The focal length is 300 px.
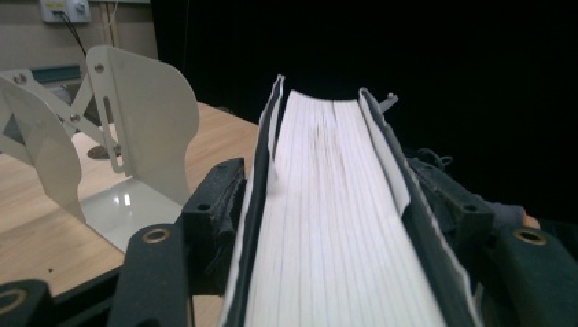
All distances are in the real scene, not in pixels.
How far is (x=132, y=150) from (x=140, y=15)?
4.713 ft

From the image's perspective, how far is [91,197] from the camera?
0.36 m

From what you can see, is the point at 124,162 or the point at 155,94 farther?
the point at 124,162

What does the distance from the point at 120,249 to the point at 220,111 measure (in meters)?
0.39

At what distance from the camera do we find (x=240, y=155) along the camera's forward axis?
0.49 m

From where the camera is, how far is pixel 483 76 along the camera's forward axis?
0.70 m

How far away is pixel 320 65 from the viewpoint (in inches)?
41.34

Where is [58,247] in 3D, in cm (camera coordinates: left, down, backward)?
(23.0, 8.4, -29.3)

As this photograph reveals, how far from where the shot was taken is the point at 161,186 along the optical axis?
37.2cm

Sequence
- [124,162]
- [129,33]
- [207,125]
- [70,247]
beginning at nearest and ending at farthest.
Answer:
[70,247] → [124,162] → [207,125] → [129,33]

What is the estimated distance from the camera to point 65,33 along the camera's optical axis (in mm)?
1268

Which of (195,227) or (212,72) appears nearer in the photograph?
(195,227)

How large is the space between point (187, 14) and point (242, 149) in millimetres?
1112

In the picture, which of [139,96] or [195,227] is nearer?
[195,227]

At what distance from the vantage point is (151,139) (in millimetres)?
342

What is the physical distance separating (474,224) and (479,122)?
2.606 ft

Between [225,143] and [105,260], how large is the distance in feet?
0.91

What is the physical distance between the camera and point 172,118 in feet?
1.01

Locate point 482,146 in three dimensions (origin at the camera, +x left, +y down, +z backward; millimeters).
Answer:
(-482, -43, -736)

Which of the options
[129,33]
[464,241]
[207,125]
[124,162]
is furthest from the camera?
[129,33]

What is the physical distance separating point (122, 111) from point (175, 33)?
1.18m

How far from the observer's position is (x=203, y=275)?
7.0 cm

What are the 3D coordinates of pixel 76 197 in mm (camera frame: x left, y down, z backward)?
(202, 32, -279)
